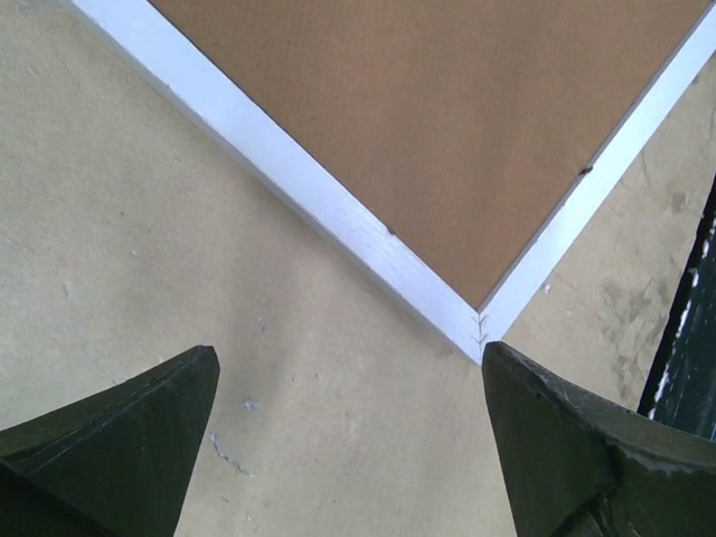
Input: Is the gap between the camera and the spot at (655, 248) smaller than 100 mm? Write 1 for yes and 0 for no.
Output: 0
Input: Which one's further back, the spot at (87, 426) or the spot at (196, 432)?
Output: the spot at (196, 432)
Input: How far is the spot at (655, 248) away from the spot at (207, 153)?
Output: 257 mm
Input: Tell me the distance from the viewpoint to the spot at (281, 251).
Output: 214 mm
